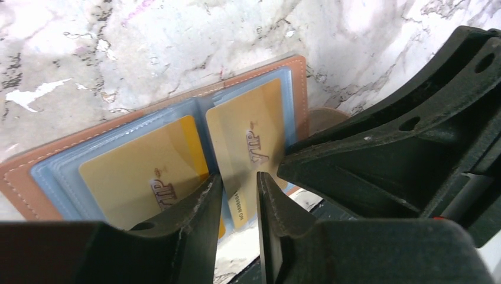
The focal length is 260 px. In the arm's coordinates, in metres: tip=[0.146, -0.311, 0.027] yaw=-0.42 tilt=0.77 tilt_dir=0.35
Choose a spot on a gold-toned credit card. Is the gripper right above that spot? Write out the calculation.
Gold-toned credit card: at (246, 119)
Going straight down, the gripper lands at: (236, 174)
Gap right in the image ~ 0.008 m
Gap up in the image ~ 0.032 m
Image right, in the arm's axes = (cos(yaw), sin(yaw)) = (cos(-0.42), sin(-0.42)) = (0.913, -0.408)
Image up, in the arm's axes = (-sin(yaw), cos(yaw)) = (0.408, 0.913)
Move = gap right * image right + gap up * image up = 0.008 * (0.913, -0.408) + 0.032 * (0.408, 0.913) = (0.020, 0.026) m
Goal = tip + move = (0.146, -0.311) + (0.020, 0.026) = (0.166, -0.285) m
Length of the move = sqrt(0.020**2 + 0.026**2) = 0.033 m
Lined up (within 0.02 m)? 0.033 >= 0.02, so no
